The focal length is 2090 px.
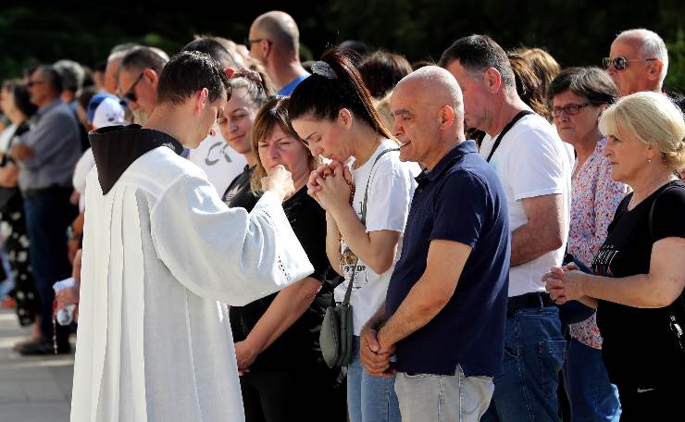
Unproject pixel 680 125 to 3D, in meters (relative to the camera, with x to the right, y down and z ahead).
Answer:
(1.23, -0.31, 7.57)

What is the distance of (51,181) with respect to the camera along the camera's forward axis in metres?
18.5

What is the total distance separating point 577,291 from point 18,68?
31.1m

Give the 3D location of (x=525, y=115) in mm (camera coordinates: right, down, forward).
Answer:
(751, -394, 8571)

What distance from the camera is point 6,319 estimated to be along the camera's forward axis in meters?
23.6

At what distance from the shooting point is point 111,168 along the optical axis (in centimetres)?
704

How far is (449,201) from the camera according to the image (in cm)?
681

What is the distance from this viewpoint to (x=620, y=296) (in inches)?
292

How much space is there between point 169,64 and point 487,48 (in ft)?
6.16

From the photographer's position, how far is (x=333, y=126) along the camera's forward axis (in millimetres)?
7981

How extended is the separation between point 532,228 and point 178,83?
65.4 inches

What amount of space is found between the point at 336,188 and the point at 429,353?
978 mm

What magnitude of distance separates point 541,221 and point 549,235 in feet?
0.22

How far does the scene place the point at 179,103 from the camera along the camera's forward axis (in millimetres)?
7268

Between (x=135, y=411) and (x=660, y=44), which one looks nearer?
(x=135, y=411)

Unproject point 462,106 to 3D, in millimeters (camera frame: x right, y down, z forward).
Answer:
(421, -366, 7334)

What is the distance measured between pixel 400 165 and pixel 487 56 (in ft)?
3.62

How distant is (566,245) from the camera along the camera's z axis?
9.73 m

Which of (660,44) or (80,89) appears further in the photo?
(80,89)

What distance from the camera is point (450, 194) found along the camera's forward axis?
682 centimetres

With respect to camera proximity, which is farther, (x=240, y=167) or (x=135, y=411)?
(x=240, y=167)

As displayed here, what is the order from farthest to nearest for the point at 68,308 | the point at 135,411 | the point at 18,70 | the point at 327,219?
1. the point at 18,70
2. the point at 68,308
3. the point at 327,219
4. the point at 135,411

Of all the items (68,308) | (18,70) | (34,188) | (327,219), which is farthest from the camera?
(18,70)
